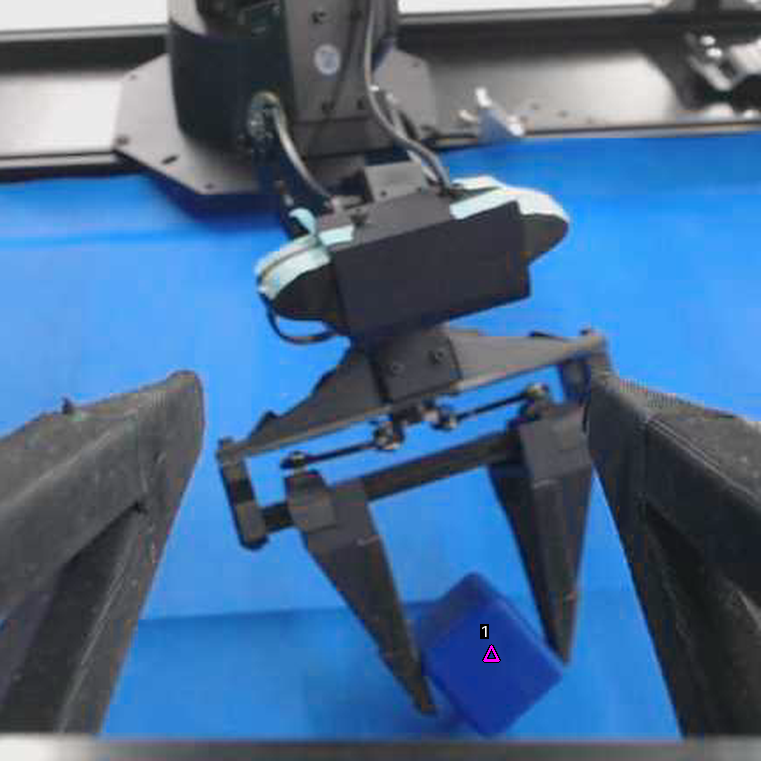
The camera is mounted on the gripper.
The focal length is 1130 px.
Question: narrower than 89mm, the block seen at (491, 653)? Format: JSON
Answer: {"result": true}

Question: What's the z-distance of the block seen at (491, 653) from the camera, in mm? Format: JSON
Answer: {"result_mm": 406}

